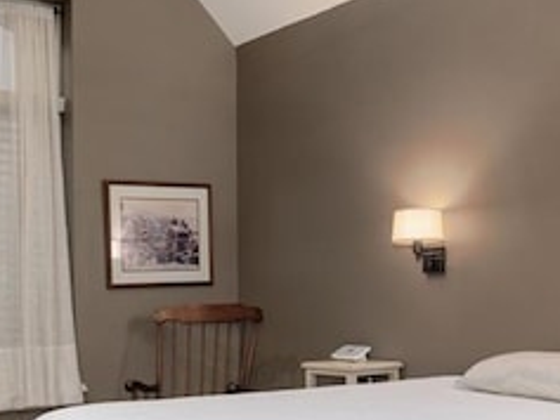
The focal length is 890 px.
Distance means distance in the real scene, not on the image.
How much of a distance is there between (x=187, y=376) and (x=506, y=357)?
2.04m

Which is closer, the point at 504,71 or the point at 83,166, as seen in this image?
the point at 504,71

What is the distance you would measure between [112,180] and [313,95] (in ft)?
3.73

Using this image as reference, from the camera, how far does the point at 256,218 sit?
503 cm

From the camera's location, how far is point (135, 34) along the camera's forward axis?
4.86m

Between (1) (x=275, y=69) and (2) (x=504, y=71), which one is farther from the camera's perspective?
(1) (x=275, y=69)

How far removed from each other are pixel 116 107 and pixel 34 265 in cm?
97

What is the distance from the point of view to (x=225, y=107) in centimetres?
519

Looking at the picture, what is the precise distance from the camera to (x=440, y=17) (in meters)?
4.07

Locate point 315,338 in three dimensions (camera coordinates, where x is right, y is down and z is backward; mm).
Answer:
(178, 671, -4598)

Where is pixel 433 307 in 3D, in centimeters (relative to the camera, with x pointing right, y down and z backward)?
(67, 44, -399)

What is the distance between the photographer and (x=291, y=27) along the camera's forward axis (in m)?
4.88

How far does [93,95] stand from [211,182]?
84cm

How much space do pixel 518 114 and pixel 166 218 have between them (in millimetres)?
1992

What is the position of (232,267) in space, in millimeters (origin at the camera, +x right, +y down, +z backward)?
(-279, 338, -5121)

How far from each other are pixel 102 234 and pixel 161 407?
217 centimetres

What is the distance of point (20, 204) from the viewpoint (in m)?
4.41

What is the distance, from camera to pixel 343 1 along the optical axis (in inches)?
179

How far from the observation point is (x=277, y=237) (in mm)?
4883

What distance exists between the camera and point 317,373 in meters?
4.20

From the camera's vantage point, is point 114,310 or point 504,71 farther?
point 114,310
